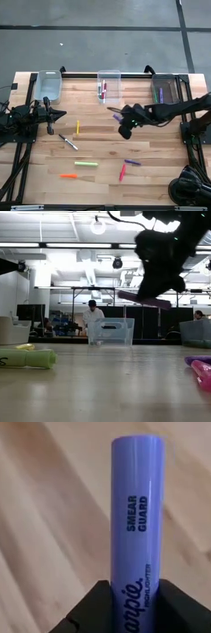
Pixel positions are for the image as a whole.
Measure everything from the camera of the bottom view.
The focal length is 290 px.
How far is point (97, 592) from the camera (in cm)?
9.3
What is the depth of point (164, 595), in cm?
8.9
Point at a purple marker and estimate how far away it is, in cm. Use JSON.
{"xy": [135, 534], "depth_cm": 9.0}
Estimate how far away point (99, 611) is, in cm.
7.8
